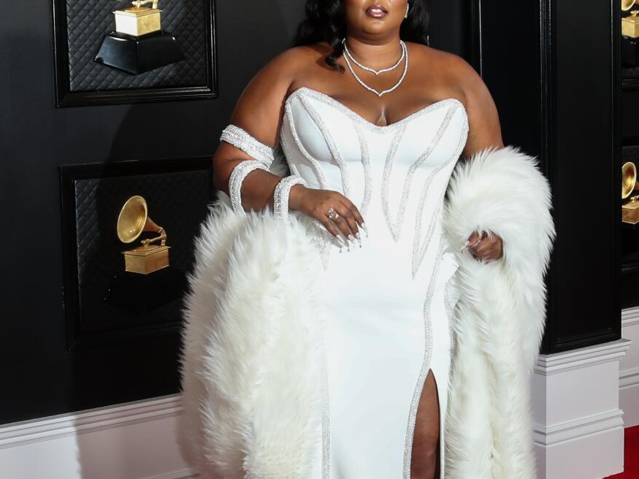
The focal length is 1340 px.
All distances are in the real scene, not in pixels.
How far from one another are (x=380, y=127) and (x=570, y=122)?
1.81 meters

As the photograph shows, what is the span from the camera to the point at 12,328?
4.11 metres

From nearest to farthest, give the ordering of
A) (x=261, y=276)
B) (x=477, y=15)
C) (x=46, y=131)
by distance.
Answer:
(x=261, y=276) → (x=46, y=131) → (x=477, y=15)

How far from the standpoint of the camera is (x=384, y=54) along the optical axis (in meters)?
3.41

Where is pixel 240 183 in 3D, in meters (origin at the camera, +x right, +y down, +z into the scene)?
(-0.20, -0.14, 3.35)

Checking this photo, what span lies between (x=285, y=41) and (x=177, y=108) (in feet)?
1.56

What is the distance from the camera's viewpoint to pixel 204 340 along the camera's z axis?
3370 millimetres

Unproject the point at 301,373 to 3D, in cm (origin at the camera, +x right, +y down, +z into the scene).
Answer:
(-4, 32, 320)

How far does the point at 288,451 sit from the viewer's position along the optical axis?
320 centimetres

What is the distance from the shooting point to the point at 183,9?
4.33 metres

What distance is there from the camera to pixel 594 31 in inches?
196

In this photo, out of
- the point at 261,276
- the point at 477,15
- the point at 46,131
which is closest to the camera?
the point at 261,276

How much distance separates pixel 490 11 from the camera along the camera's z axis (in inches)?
198

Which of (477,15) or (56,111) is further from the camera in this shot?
(477,15)

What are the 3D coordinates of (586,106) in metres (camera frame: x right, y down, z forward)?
(0.98, -0.49, 4.98)

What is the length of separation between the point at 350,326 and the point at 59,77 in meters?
1.38

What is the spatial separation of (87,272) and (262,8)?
3.50 feet

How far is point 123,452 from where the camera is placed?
436cm

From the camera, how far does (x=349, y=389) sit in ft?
10.8

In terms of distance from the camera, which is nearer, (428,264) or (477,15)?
(428,264)

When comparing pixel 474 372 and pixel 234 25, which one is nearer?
pixel 474 372

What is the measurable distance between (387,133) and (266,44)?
4.39 feet

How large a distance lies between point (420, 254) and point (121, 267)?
1.30 metres
